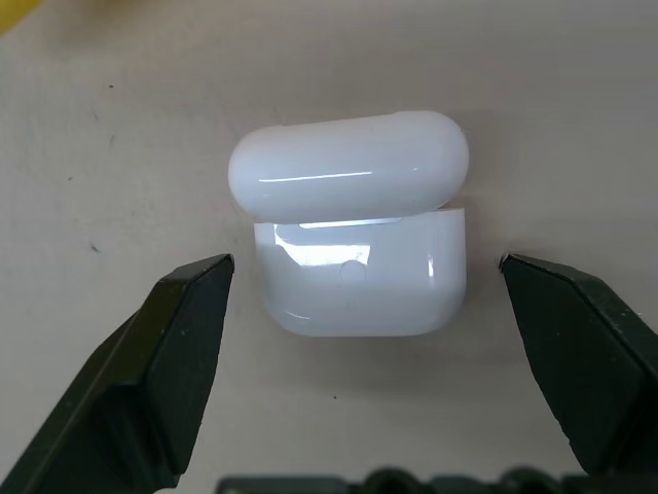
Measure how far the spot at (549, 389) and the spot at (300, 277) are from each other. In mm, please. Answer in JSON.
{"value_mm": 57}

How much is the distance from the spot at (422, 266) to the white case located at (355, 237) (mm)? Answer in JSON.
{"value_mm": 16}

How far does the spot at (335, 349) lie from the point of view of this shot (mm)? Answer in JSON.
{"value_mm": 109}

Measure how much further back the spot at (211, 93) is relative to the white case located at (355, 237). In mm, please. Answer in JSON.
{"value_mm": 22}

